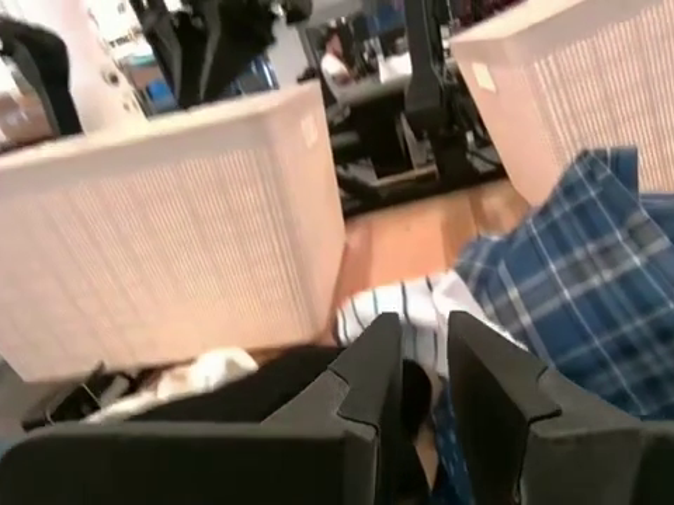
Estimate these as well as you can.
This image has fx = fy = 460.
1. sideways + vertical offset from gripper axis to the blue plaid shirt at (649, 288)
5.0 inches right and 1.6 inches down
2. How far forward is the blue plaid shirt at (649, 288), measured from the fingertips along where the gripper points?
4.3 inches
